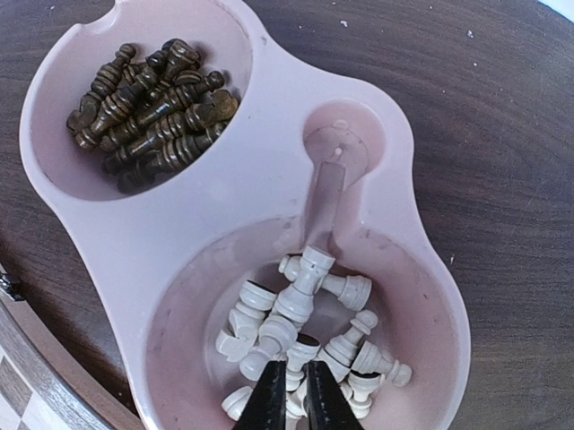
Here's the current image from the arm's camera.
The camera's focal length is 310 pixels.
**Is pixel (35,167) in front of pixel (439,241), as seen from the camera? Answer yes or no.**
yes

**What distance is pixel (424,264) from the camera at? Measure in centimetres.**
10.8 cm

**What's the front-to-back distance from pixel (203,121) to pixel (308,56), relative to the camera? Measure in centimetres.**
3.2 cm

